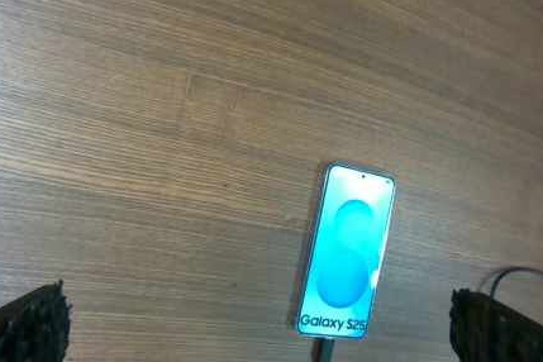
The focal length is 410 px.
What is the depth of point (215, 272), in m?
0.322
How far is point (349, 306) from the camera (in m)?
0.355
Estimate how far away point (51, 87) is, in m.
0.280
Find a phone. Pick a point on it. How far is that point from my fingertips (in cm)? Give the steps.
Where the fingertips would meet: at (264, 311), depth ~ 9.5 cm
Phone: at (349, 236), depth ~ 35.5 cm
Forward = object depth - fingertip depth = 35.5 - 9.5 = 26.0 cm
Right of the fingertips ~ 7.2 cm
Down from the fingertips ~ 2.7 cm
Total distance = sqrt(forward**2 + right**2 + down**2) = sqrt(26.0**2 + 7.2**2 + 2.7**2) = 27.1 cm
